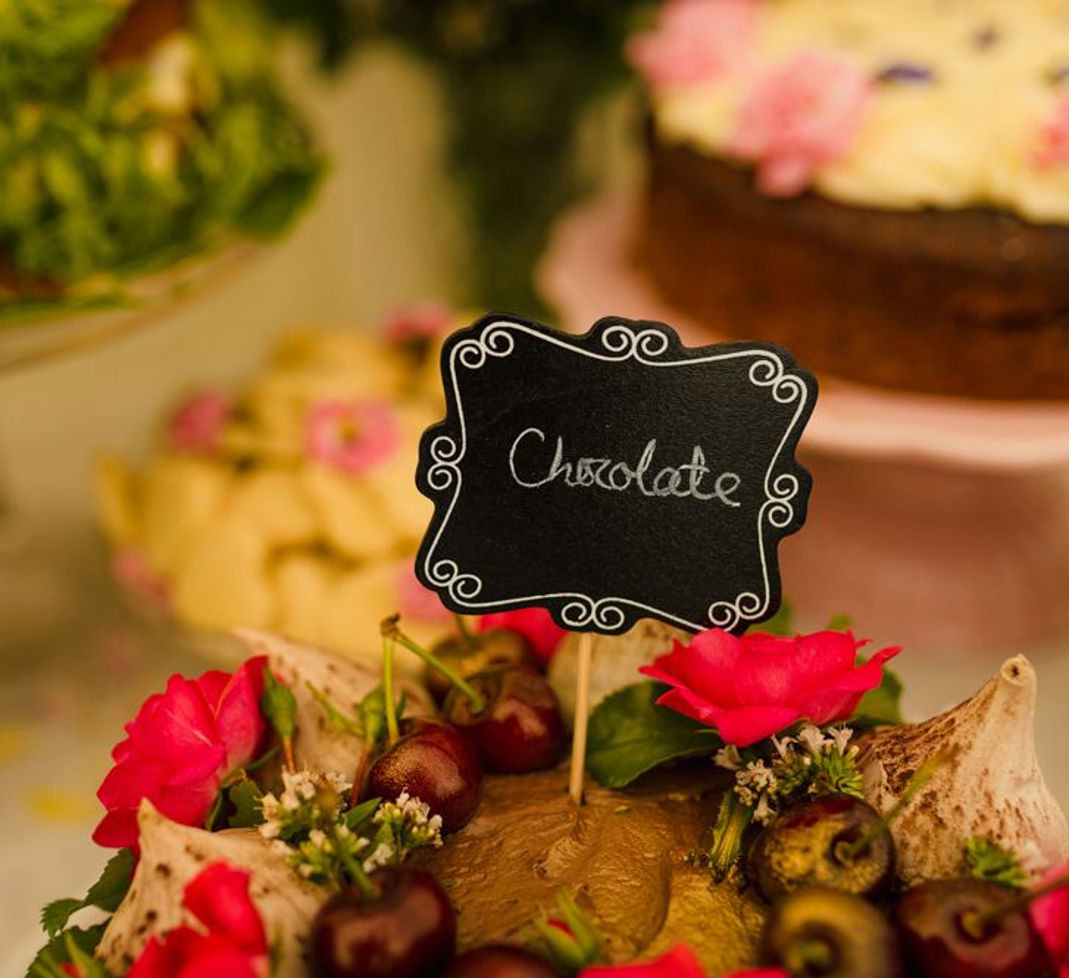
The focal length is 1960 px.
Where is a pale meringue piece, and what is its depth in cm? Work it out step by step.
Location: (184, 865)
Opposite edges: (131, 886), (325, 897)
Span in the image = sqrt((325 - 131)^2 + (897 - 886)^2) = 194 px
Real span: about 3.3 cm
Distance = focal length * real span / span in the image = 1960 * 3.3 / 194 = 33.3 cm
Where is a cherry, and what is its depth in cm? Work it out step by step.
Location: (824, 849)
Opposite edges: (747, 859), (893, 843)
Span in the image = sqrt((893 - 747)^2 + (859 - 843)^2) = 147 px
Real span: about 2.5 cm
Distance = focal length * real span / span in the image = 1960 * 2.5 / 147 = 33.3 cm
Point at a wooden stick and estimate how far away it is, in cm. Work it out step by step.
Location: (581, 718)
Opposite edges: (575, 802), (587, 633)
Span in the image = sqrt((587 - 575)^2 + (802 - 633)^2) = 169 px
Real span: about 3.2 cm
Distance = focal length * real span / span in the image = 1960 * 3.2 / 169 = 37.1 cm
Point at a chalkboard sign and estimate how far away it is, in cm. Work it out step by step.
Location: (613, 475)
Opposite edges: (419, 472), (807, 475)
Span in the image = sqrt((807 - 419)^2 + (475 - 472)^2) = 388 px
Real span: about 7.0 cm
Distance = focal length * real span / span in the image = 1960 * 7.0 / 388 = 35.4 cm
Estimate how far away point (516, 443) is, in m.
0.354
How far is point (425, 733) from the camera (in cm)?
36.5
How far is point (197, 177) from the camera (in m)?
0.535
